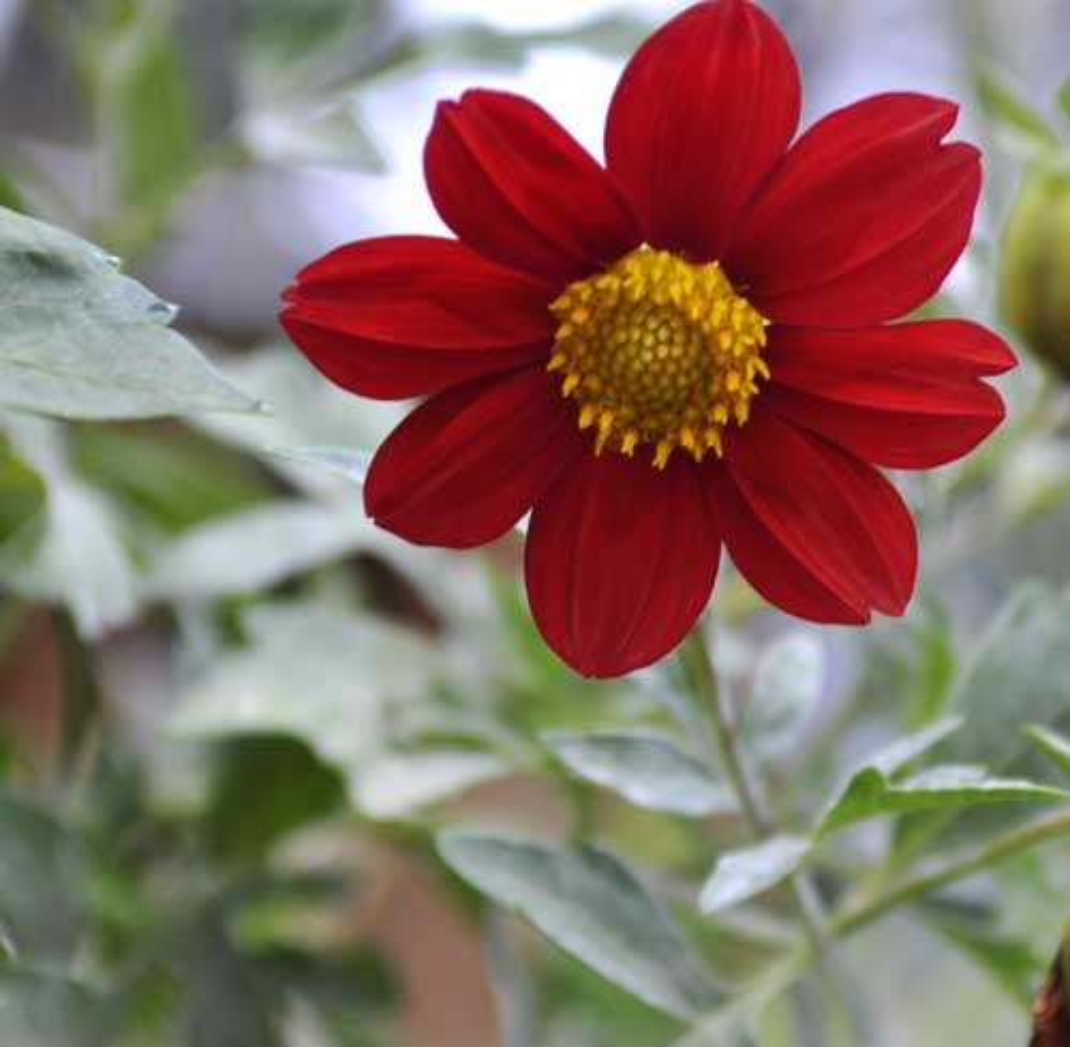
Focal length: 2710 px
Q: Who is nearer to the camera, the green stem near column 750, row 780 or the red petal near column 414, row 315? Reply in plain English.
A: The red petal sits closer.
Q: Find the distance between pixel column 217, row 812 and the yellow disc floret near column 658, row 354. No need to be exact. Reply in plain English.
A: Estimated: 5 inches.
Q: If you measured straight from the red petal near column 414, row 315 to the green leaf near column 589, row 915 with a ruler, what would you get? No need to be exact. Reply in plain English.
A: approx 3 inches
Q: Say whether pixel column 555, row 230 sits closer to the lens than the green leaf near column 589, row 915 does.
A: yes
